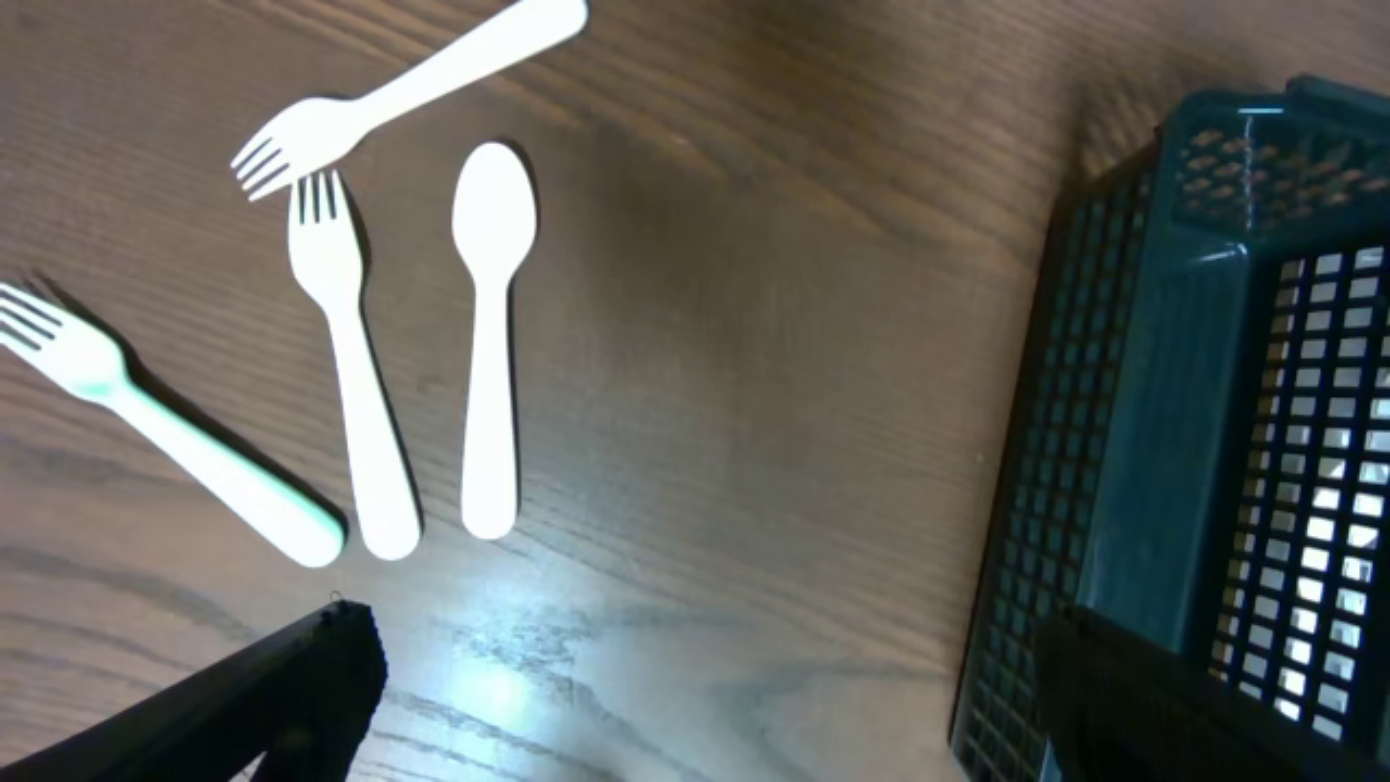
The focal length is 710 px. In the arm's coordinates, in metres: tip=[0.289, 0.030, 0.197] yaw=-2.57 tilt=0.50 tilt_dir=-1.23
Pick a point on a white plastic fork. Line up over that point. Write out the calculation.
White plastic fork: pixel (326, 253)
Where the gripper would land: (636, 483)
Error right in the image ~ -0.128 m
Error up in the image ~ 0.094 m
Image right, in the arm's axes = (cos(yaw), sin(yaw)) = (cos(-2.57), sin(-2.57)) = (-0.841, -0.541)
Image up, in the arm's axes = (-sin(yaw), cos(yaw)) = (0.541, -0.841)
Move = error right * image right + error up * image up = -0.128 * (-0.841, -0.541) + 0.094 * (0.541, -0.841) = (0.159, -0.010) m
Target = tip + move = (0.289, 0.030) + (0.159, -0.010) = (0.448, 0.020) m
Distance to move = sqrt(0.159**2 + (-0.010)**2) = 0.159 m
Lined up before moving (within 0.02 m)? 0.159 >= 0.02, so no
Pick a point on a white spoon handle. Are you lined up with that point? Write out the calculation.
White spoon handle: pixel (489, 426)
Where the gripper would land: (636, 483)
Error right in the image ~ -0.062 m
Error up in the image ~ 0.024 m
Image right, in the arm's axes = (cos(yaw), sin(yaw)) = (cos(-2.57), sin(-2.57)) = (-0.841, -0.541)
Image up, in the arm's axes = (-sin(yaw), cos(yaw)) = (0.541, -0.841)
Move = error right * image right + error up * image up = -0.062 * (-0.841, -0.541) + 0.024 * (0.541, -0.841) = (0.065, 0.013) m
Target = tip + move = (0.289, 0.030) + (0.065, 0.013) = (0.354, 0.043) m
Distance to move = sqrt(0.065**2 + 0.013**2) = 0.066 m
Lined up (within 0.02 m)? 0.066 >= 0.02, so no
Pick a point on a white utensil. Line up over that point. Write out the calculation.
White utensil: pixel (316, 131)
Where the gripper would land: (636, 483)
Error right in the image ~ -0.134 m
Error up in the image ~ 0.145 m
Image right, in the arm's axes = (cos(yaw), sin(yaw)) = (cos(-2.57), sin(-2.57)) = (-0.841, -0.541)
Image up, in the arm's axes = (-sin(yaw), cos(yaw)) = (0.541, -0.841)
Move = error right * image right + error up * image up = -0.134 * (-0.841, -0.541) + 0.145 * (0.541, -0.841) = (0.191, -0.049) m
Target = tip + move = (0.289, 0.030) + (0.191, -0.049) = (0.480, -0.019) m
Distance to move = sqrt(0.191**2 + (-0.049)**2) = 0.197 m
Lined up before moving (within 0.02 m)? 0.197 >= 0.02, so no
